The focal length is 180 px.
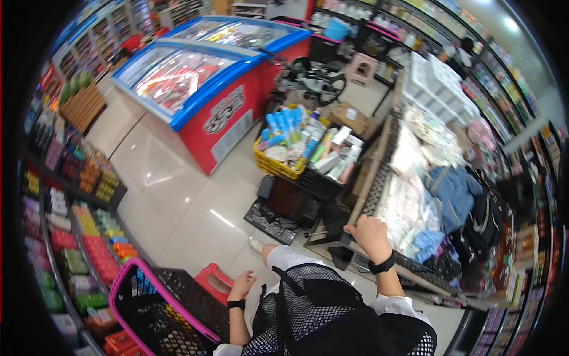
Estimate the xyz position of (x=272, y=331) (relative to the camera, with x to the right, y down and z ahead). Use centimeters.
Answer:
(-4.3, 27.1, 25.0)

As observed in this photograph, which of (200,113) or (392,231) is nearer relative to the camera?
(392,231)

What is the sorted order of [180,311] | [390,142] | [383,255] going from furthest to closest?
1. [390,142]
2. [180,311]
3. [383,255]

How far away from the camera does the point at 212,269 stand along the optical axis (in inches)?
44.01

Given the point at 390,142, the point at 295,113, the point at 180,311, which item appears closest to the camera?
the point at 180,311

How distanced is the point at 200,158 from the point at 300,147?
2.409 feet

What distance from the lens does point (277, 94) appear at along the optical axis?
1326mm

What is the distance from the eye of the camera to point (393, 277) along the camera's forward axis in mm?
310

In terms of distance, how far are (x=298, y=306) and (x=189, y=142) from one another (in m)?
1.081

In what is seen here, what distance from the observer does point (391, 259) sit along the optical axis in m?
0.306

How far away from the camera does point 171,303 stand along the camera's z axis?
0.389m

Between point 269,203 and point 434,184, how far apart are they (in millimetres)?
1012

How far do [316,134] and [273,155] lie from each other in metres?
0.366

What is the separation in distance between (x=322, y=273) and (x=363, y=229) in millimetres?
224

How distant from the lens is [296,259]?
0.591 m

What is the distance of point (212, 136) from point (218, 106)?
233mm

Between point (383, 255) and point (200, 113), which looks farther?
point (200, 113)

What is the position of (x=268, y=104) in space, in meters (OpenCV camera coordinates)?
(-0.220, -0.645, 1.367)

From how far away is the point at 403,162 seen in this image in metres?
0.586

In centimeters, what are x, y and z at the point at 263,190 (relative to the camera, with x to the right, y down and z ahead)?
(-22.6, 4.5, 124.2)

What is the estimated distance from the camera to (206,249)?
1.520 m

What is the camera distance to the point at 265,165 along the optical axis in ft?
4.690
